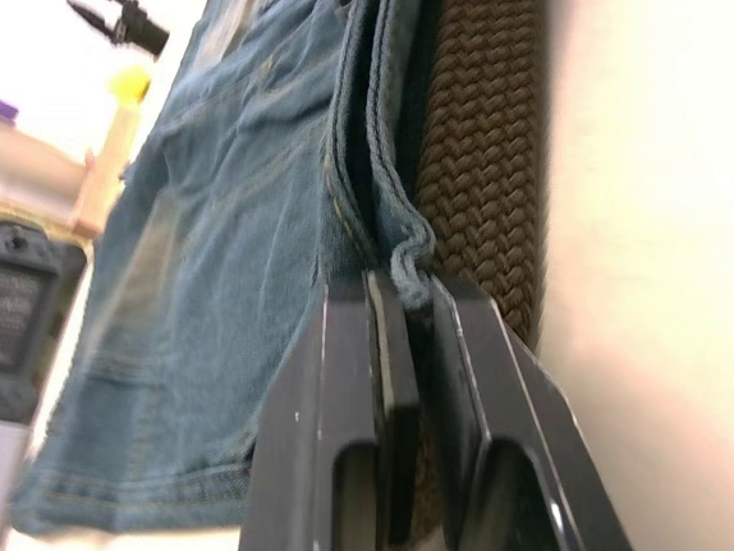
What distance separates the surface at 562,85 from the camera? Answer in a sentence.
It's 5.3 inches away.
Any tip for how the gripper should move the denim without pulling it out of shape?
Grip the edge gently, lift slowly
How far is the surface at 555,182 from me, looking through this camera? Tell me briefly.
Approximately 4.8 inches.
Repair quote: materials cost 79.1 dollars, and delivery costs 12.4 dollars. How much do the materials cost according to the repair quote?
The materials cost 79.1 dollars.
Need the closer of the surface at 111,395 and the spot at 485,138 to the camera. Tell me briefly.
The spot at 485,138, by the look of it.
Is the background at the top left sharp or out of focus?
Blurry and out of focus
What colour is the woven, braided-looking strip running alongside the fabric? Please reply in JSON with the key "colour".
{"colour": "brown"}
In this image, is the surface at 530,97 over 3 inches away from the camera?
yes
